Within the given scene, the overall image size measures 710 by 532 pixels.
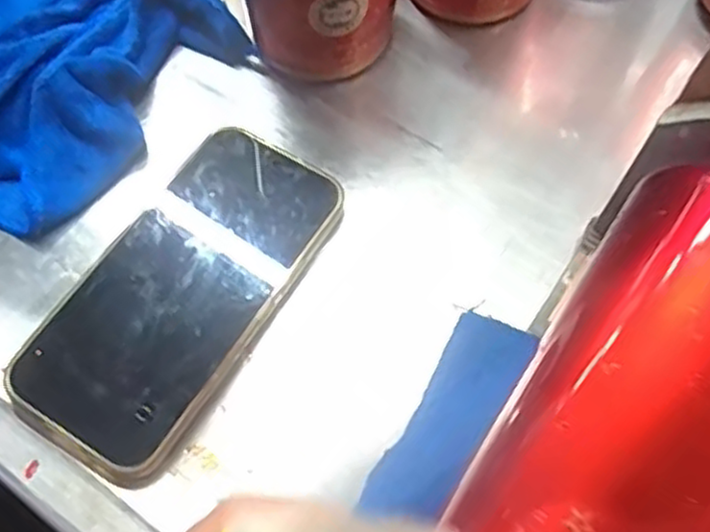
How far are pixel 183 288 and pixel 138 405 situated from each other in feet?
0.178

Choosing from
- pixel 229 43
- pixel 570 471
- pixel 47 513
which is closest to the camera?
pixel 570 471

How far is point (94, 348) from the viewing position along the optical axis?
30.8 centimetres

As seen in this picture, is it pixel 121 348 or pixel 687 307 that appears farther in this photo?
pixel 121 348

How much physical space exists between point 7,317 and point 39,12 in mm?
154

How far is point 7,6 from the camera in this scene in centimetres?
36.7

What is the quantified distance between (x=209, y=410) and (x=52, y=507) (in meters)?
0.071

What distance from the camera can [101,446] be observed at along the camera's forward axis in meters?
0.288

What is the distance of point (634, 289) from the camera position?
0.217 m

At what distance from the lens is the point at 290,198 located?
0.342 m

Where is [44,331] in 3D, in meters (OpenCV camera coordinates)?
(-0.133, 0.028, 0.314)

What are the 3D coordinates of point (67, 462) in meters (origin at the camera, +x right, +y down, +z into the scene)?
(-0.116, 0.080, 0.297)

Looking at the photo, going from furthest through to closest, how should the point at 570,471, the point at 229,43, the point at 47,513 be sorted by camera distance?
the point at 229,43 → the point at 47,513 → the point at 570,471

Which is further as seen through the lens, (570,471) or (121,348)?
(121,348)

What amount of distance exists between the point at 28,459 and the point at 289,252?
0.138 metres

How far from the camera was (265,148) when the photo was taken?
1.158 feet

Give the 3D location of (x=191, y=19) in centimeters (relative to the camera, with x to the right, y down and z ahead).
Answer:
(-8.5, -12.8, 38.2)

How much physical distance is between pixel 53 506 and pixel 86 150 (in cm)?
16.1

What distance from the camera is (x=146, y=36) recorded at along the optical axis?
1.259 feet

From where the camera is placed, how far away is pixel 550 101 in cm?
51.5

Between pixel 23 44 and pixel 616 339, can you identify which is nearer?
pixel 616 339

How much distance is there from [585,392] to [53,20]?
0.312 m

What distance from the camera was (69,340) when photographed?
0.311m
